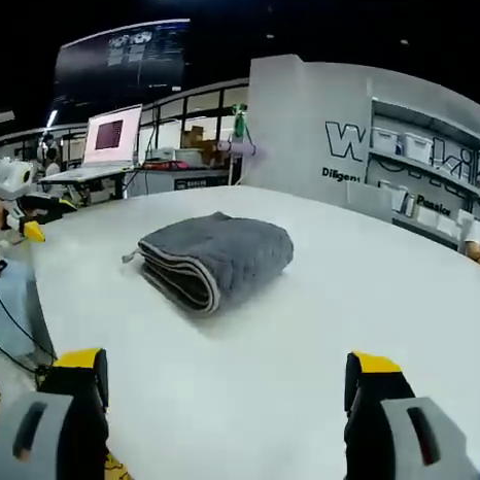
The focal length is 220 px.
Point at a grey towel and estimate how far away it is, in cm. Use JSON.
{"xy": [209, 261], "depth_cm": 21.9}
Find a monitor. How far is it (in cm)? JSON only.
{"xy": [110, 140], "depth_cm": 69.2}
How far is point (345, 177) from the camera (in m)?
2.277
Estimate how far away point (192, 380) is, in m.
0.160
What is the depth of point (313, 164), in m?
2.454
